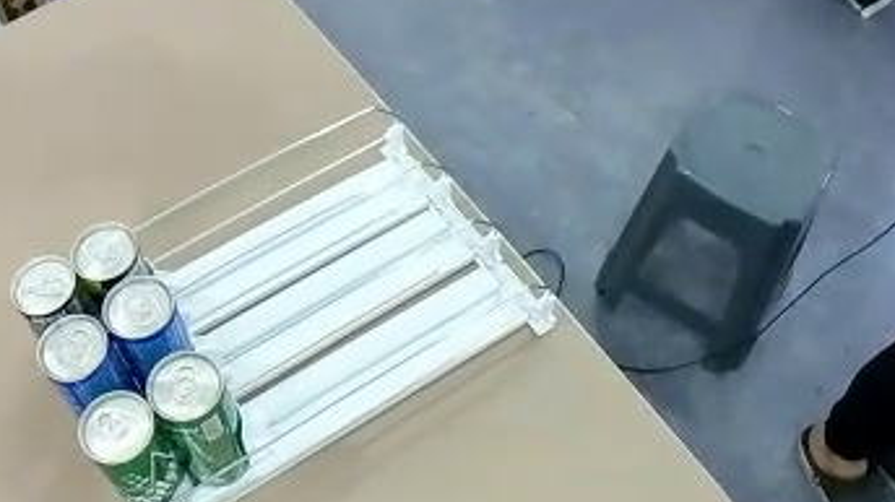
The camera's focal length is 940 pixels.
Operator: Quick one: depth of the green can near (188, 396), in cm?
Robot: 59.5 centimeters
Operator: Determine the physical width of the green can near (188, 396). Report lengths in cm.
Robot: 4.8 centimeters
